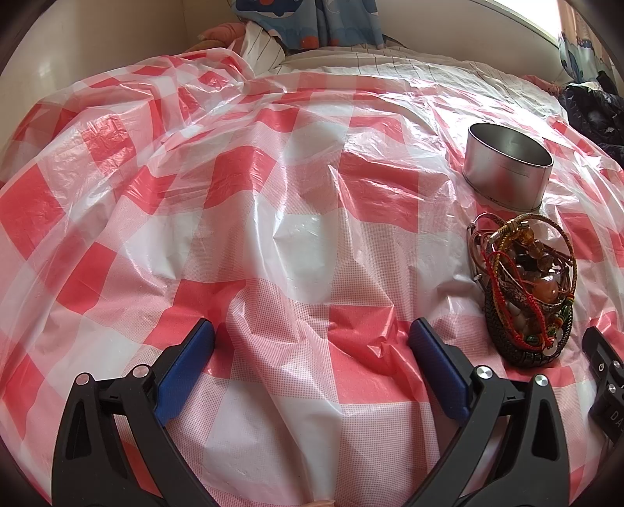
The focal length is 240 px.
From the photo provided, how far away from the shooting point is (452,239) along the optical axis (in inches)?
5.06

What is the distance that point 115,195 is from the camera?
15.8 cm

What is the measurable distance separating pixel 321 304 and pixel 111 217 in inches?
6.71

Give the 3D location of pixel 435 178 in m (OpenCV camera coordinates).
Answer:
(0.093, -0.056, 0.153)

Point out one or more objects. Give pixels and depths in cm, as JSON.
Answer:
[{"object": "red-and-white checked plastic sheet", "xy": [272, 194], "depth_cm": 14.7}, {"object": "empty round metal tin", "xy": [507, 164], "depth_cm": 13.6}]

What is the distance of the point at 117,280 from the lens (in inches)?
4.71

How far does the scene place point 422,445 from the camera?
2.39 inches

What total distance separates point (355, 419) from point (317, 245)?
0.09 m

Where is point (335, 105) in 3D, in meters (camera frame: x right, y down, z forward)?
(0.032, -0.183, 0.256)

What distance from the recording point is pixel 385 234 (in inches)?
5.18

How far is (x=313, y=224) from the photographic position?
0.447ft

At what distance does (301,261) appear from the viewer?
0.409 ft

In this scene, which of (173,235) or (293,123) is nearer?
(173,235)

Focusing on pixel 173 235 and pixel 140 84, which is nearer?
pixel 173 235

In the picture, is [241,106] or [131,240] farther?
[241,106]

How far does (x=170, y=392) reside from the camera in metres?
0.06

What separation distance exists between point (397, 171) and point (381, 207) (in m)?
0.04

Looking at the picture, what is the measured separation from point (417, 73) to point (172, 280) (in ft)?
2.38
